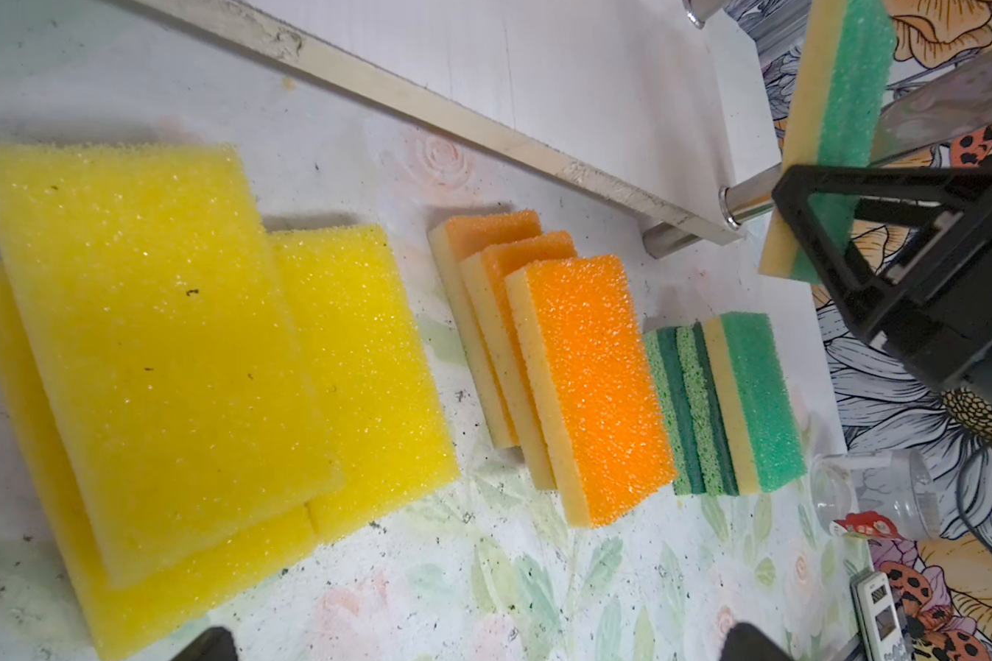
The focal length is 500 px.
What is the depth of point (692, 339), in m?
0.357
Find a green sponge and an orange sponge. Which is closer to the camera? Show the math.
Green sponge: at (762, 432), depth ≈ 33.1 cm
Orange sponge: at (571, 300), depth ≈ 23.2 cm
Comparison: 23.2 < 33.1
Closer to the camera: orange sponge
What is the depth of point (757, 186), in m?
0.337
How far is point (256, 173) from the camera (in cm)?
21.6
